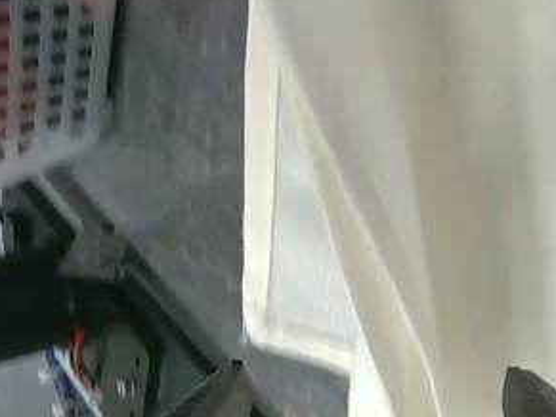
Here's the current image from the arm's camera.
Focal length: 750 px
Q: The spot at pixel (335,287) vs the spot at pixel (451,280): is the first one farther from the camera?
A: Yes
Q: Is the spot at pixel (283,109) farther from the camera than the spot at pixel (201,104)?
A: No
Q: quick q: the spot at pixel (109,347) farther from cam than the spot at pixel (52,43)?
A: Yes
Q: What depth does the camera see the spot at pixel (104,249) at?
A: Roughly 43.6 cm
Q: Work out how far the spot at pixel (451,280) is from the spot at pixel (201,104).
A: Roughly 14.7 cm
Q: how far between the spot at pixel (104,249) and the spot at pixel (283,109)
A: Roughly 19.3 cm
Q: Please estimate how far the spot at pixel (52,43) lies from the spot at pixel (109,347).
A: Roughly 17.0 cm
